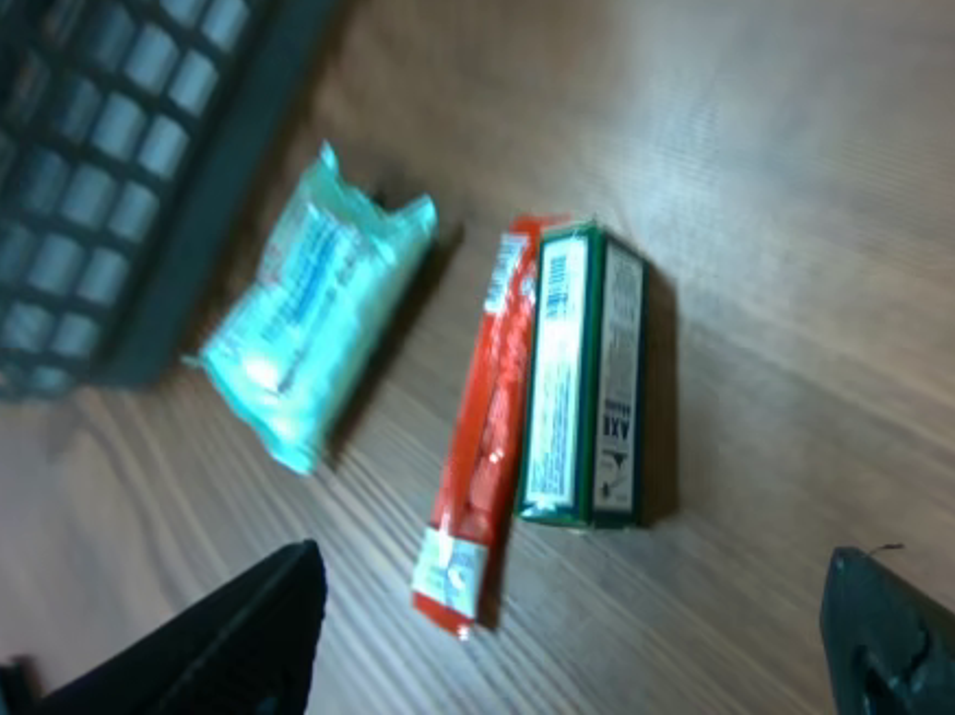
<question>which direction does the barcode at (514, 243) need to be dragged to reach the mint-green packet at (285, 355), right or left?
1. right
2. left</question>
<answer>2</answer>
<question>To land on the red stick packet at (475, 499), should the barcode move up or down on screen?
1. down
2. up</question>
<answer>1</answer>
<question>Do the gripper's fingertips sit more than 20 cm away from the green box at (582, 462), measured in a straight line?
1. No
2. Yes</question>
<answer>1</answer>
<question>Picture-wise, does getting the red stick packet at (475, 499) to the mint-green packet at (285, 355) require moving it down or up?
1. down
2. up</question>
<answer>2</answer>
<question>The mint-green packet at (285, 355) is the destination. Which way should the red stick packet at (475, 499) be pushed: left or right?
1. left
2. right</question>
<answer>1</answer>
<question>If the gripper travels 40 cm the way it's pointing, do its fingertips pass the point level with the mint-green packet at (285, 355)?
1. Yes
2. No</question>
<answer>1</answer>
